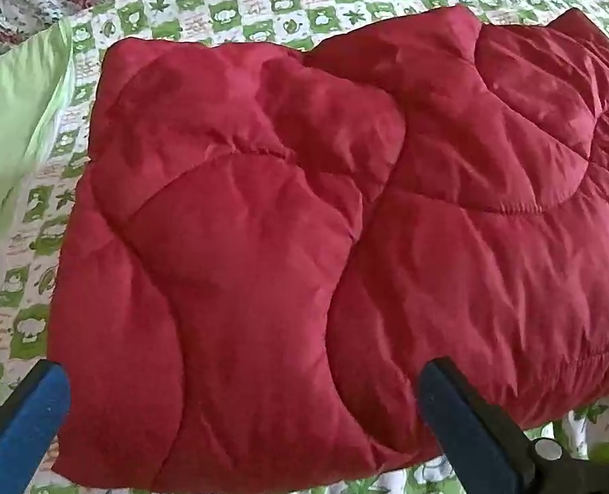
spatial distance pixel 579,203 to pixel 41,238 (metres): 0.384
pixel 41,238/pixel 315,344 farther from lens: pixel 41,238
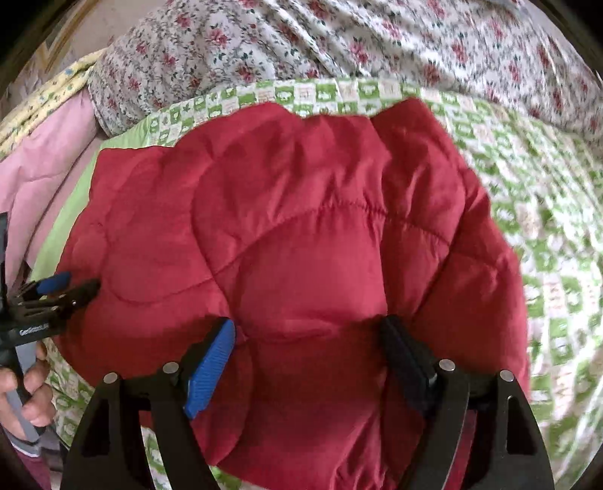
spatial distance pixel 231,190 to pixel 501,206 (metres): 0.268
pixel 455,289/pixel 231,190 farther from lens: pixel 231,190
